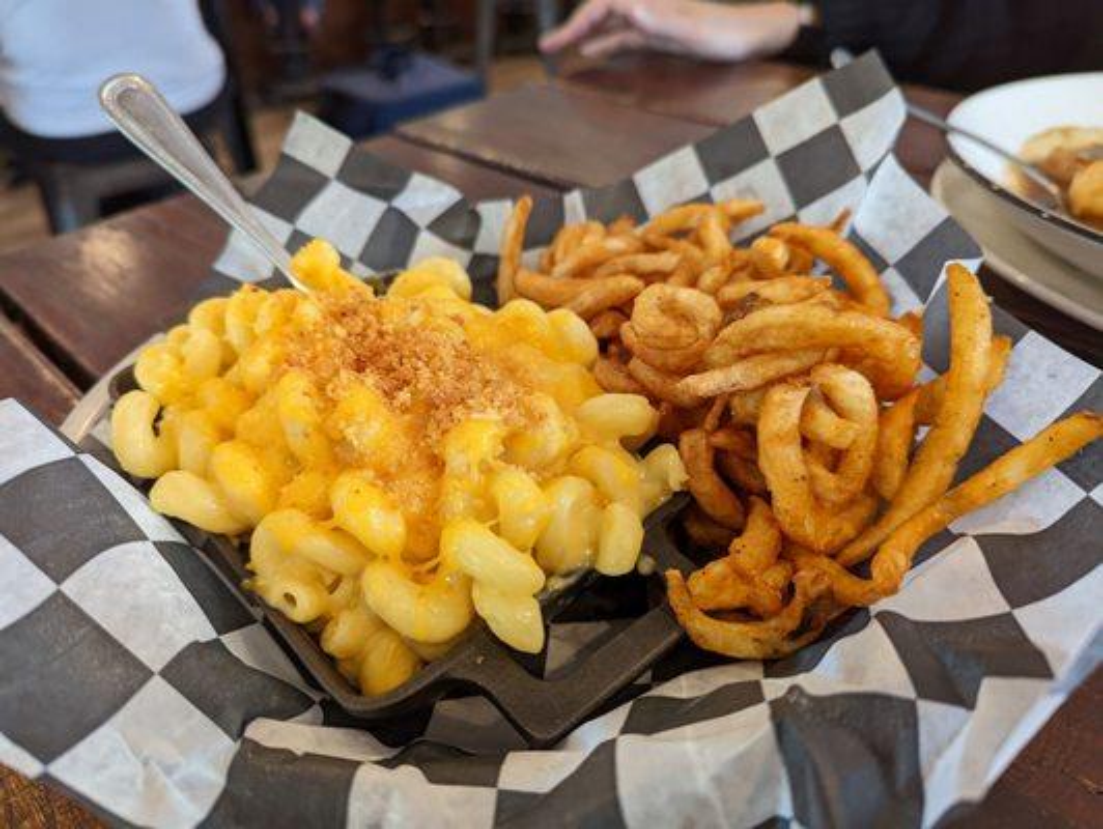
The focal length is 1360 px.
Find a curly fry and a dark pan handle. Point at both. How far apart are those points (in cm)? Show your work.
Curly fry: at (948, 415), depth ≈ 33.4 cm
Dark pan handle: at (587, 674), depth ≈ 32.0 cm
Offset in the image plane ≈ 10.7 cm
Depth offset = 33.4 - 32.0 = 1.4 cm
Straight-line distance = sqrt(offset in the image plane^2 + depth offset^2) = sqrt(10.7^2 + 1.4^2) = 10.8 cm
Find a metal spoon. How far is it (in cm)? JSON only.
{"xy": [185, 158], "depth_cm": 40.3}
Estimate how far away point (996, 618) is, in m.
0.305
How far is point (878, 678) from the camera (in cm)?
29.4
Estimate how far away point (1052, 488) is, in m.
0.335
